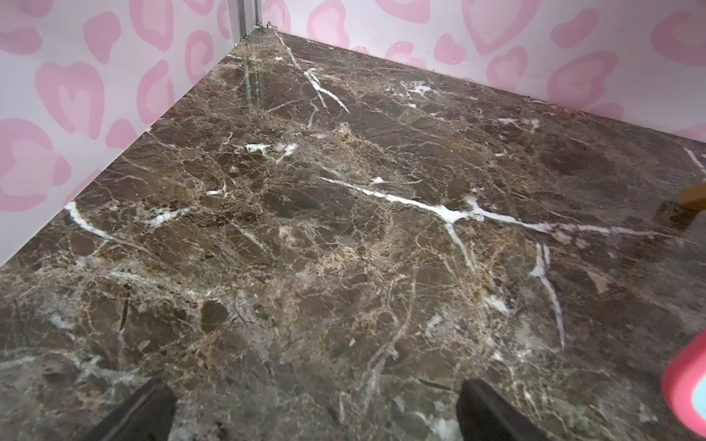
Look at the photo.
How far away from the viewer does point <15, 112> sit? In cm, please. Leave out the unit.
18.3
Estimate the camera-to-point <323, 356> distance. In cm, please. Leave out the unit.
16.2
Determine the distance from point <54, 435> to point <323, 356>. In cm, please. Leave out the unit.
12.8
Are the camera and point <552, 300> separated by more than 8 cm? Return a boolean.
true
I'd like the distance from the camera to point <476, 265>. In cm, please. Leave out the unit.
21.5
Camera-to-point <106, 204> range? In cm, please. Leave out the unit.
19.1
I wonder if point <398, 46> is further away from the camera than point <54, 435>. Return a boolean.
true
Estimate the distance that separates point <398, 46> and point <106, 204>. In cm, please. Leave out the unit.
35.0
